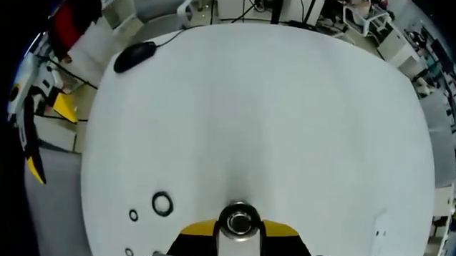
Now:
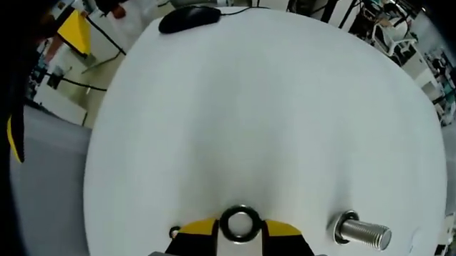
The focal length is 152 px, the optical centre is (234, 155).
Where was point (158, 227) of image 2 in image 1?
[123, 211]
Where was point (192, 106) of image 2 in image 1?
[133, 132]
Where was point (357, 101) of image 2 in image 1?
[263, 96]
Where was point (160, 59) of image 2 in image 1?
[115, 99]
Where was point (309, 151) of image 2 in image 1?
[203, 150]
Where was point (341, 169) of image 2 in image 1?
[234, 160]
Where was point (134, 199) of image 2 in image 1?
[110, 195]
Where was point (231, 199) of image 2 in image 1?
[155, 188]
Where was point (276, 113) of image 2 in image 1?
[180, 127]
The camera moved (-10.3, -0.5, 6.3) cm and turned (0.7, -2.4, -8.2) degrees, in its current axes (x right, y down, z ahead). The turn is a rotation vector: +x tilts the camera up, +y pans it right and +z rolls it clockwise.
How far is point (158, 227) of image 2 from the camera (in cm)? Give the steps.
Match in image 1: (123, 211)
Lens distortion: too large to triangulate
Estimated depth ≈ 12.3 cm
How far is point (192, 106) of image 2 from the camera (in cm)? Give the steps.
Match in image 1: (133, 132)
Lens distortion: too large to triangulate
Estimated depth ≈ 14.6 cm
